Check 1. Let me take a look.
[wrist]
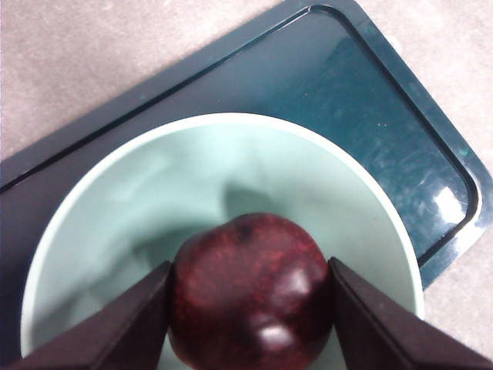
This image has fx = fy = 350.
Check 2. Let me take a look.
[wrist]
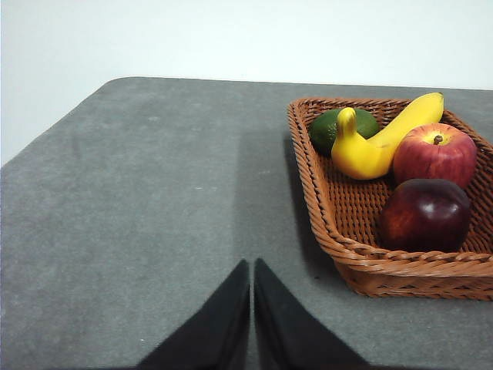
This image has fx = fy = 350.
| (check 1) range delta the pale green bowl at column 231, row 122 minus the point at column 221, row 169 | -26 millimeters |
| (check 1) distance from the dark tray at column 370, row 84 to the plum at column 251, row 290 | 147 millimeters |
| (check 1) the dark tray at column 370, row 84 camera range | 196 millimeters |
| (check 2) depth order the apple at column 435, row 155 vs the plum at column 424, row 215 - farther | The apple |
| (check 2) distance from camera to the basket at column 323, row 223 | 234 millimeters |
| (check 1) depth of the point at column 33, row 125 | 164 millimeters |
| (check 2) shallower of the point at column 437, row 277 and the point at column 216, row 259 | The point at column 437, row 277 |
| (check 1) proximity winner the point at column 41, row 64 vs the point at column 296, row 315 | The point at column 296, row 315 |
